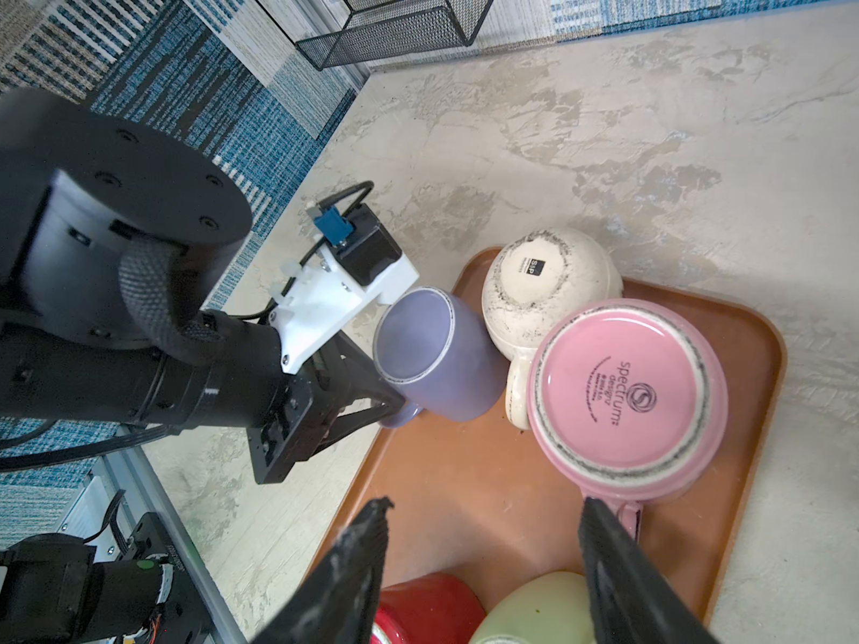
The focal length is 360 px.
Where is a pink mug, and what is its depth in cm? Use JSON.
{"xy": [627, 383], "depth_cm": 16.3}
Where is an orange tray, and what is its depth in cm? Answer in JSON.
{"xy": [485, 517], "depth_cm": 27.8}
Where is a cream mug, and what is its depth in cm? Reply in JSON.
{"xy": [552, 271], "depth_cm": 23.0}
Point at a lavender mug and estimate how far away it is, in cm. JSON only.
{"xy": [438, 358], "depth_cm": 24.8}
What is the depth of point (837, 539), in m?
0.195
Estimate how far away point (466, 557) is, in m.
0.273
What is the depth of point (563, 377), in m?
0.174
